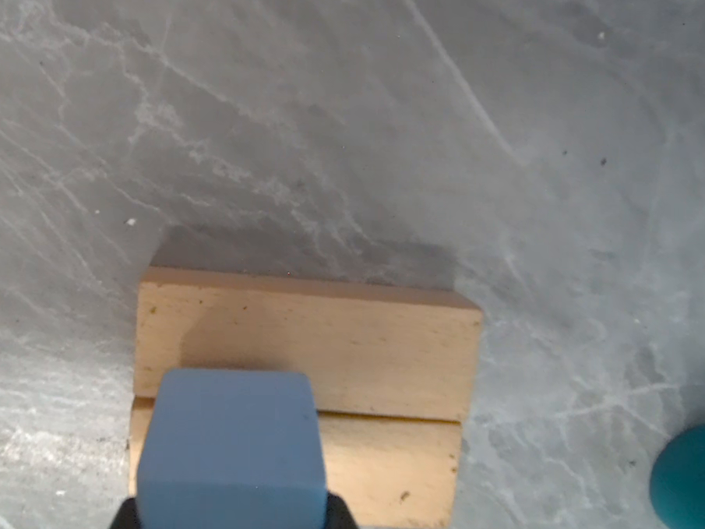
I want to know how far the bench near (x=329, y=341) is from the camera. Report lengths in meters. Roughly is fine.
about 0.12 m
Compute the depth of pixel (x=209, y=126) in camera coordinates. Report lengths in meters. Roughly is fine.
about 0.11 m
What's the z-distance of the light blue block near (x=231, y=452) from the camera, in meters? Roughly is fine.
about 0.08 m
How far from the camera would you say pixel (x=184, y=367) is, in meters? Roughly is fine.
about 0.11 m
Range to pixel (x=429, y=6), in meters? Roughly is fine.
about 0.12 m
